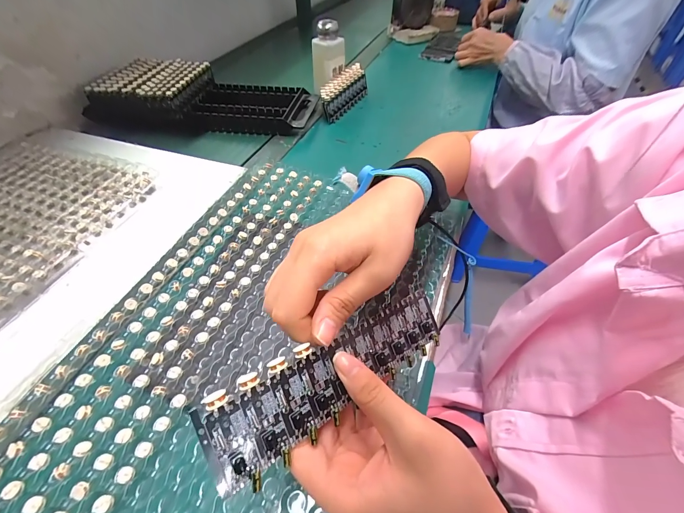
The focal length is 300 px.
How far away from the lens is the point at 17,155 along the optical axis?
0.471 metres

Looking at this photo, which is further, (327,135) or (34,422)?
(327,135)

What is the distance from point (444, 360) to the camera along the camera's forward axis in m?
0.467

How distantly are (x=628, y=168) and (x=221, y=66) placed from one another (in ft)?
3.352

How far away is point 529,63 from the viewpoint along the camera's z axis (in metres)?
0.685

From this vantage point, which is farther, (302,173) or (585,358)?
(302,173)

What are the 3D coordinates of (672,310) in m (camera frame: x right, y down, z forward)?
(0.159, 0.026, 0.144)

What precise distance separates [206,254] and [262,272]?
0.071m

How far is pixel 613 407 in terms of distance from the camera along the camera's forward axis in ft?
0.567

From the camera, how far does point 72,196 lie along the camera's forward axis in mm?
412

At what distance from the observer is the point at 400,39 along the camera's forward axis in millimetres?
910

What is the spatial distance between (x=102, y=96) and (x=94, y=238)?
350mm

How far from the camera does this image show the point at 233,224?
377 mm

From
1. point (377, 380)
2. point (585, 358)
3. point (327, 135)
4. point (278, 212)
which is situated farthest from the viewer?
point (327, 135)

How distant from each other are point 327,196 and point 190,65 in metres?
0.443

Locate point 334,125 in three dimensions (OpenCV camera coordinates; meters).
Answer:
(-0.015, -0.254, 0.580)

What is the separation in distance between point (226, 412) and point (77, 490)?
0.176 metres

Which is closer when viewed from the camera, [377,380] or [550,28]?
[377,380]

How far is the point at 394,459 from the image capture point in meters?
0.147

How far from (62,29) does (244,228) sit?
0.563m

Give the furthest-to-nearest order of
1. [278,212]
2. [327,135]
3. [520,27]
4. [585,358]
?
[520,27]
[327,135]
[278,212]
[585,358]

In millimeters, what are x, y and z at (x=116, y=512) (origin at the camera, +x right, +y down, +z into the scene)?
(-154, 175, 205)

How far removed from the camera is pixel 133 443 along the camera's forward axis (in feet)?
0.753
